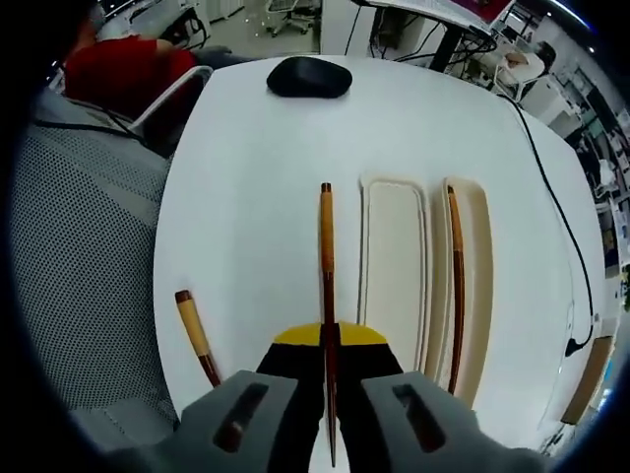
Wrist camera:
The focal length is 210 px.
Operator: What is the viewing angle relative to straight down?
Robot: approximately 14 degrees
